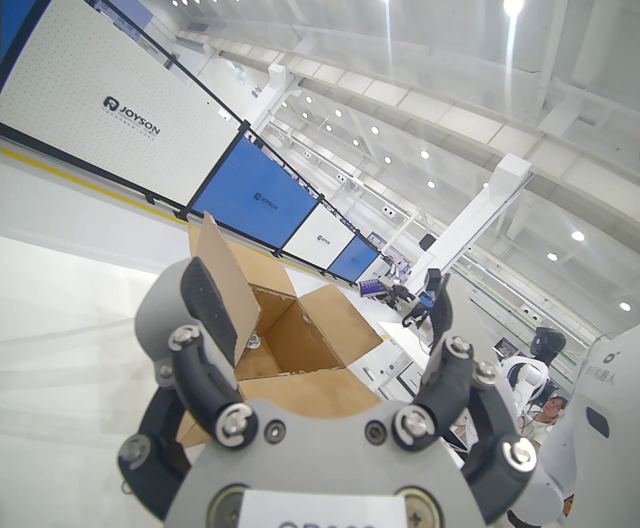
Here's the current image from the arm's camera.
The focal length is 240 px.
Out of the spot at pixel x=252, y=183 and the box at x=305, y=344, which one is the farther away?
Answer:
The spot at pixel x=252, y=183 lies farther out.
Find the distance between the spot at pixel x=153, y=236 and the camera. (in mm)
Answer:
1894 mm.
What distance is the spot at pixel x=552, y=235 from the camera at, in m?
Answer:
Estimated at 7.688 m.
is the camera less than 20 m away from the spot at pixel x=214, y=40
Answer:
Yep.
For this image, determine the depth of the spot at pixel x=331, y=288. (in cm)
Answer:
Maybe 72.3 cm.
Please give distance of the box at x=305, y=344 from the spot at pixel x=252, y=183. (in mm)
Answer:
Just about 2574 mm.
